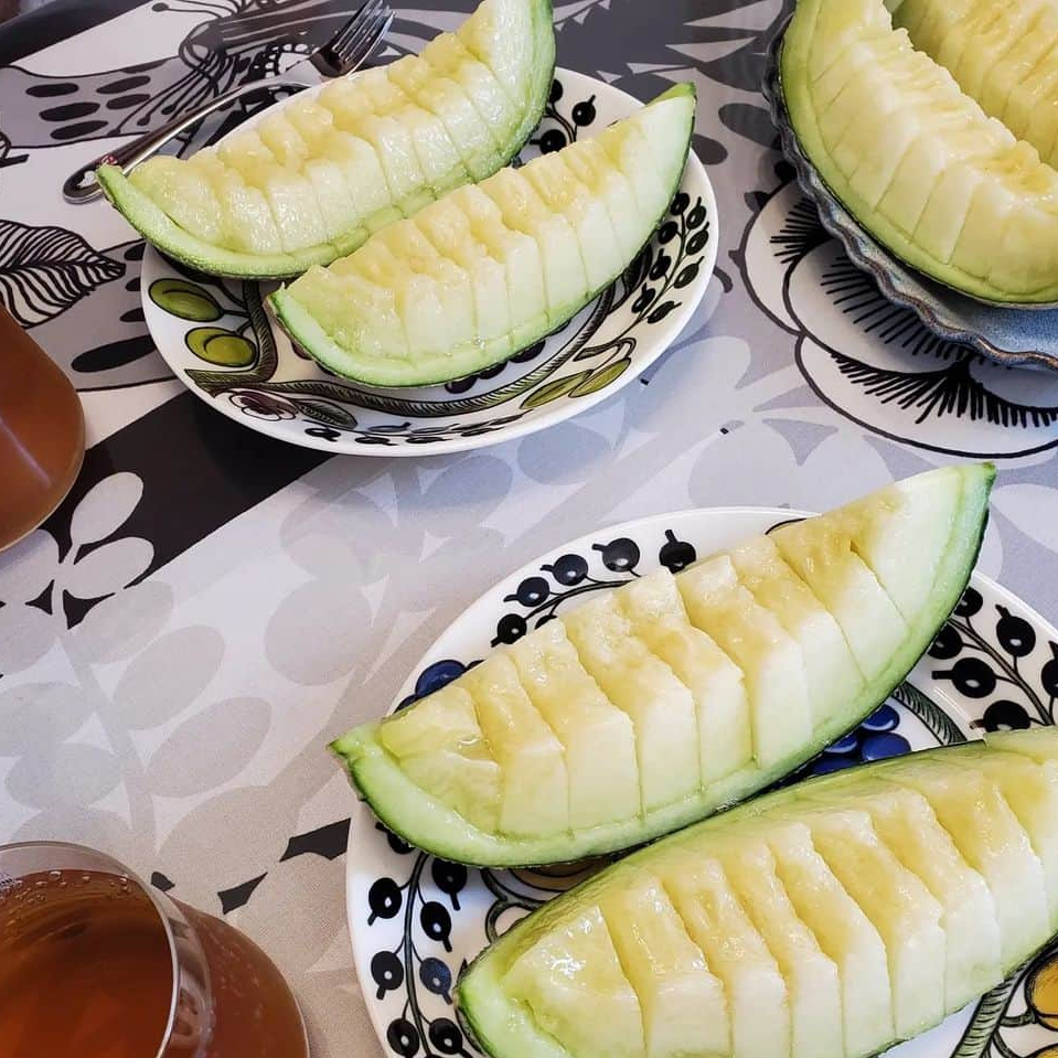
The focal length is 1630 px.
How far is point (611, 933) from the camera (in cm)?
41.5
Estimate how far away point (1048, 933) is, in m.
0.411
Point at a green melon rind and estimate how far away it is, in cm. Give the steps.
Location: (674, 816)
Edges: (421, 845), (980, 549)
Apparent size = √((980 - 421)² + (845 - 549)²) = 633 px
Actual size ≈ 16.9 cm
Depth = focal length × actual size / apparent size = 1630 × 16.9 / 633 = 43.5 cm
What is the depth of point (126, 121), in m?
0.691
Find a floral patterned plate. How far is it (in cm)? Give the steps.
Location: (466, 407)
Edges: (194, 388), (708, 269)
Apparent size = √((708 - 194)² + (388 - 269)²) = 528 px
Actual size ≈ 18.5 cm
Depth = focal length × actual size / apparent size = 1630 × 18.5 / 528 = 57.1 cm
